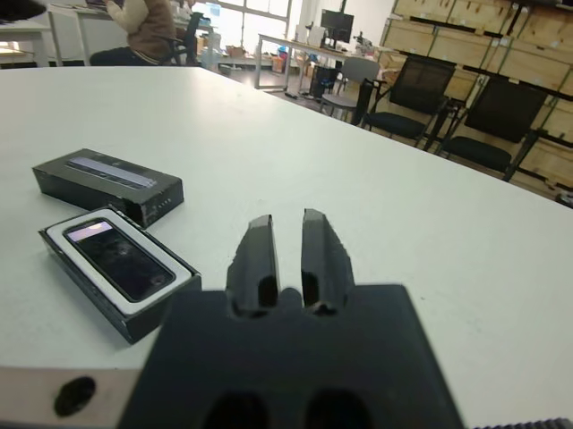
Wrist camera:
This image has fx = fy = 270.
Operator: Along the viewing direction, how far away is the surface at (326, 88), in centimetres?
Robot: 293.6
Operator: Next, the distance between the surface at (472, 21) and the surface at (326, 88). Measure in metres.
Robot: 1.442
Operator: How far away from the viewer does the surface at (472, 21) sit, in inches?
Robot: 71.4
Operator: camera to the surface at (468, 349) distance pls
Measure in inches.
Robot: 7.1
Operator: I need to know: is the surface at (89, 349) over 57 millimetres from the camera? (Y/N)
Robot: Y
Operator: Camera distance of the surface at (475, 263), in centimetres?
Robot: 26.0
